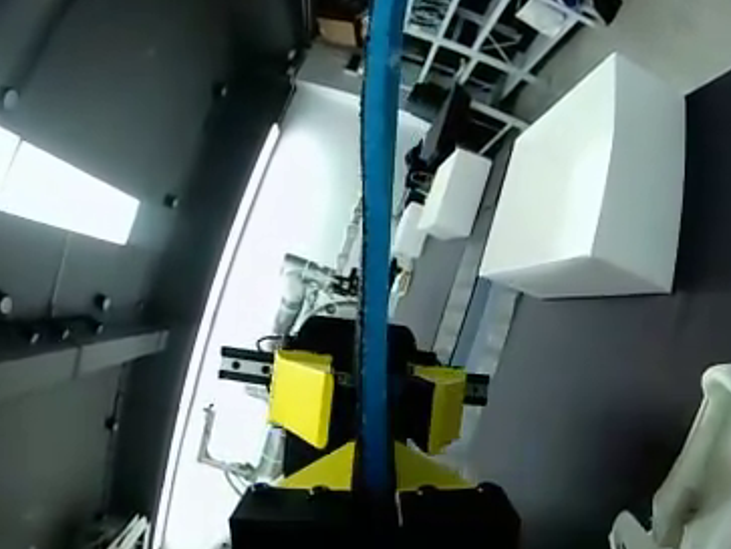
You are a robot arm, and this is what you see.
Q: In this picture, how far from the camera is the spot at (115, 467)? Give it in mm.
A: 4468mm
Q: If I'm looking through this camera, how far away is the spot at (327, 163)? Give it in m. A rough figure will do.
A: 4.87m
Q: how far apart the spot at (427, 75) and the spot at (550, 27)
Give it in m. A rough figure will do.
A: 2.04m
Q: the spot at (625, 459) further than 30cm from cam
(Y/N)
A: Y
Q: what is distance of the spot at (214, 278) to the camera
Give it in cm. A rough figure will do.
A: 466cm
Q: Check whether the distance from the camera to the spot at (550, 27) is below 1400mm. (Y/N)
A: N
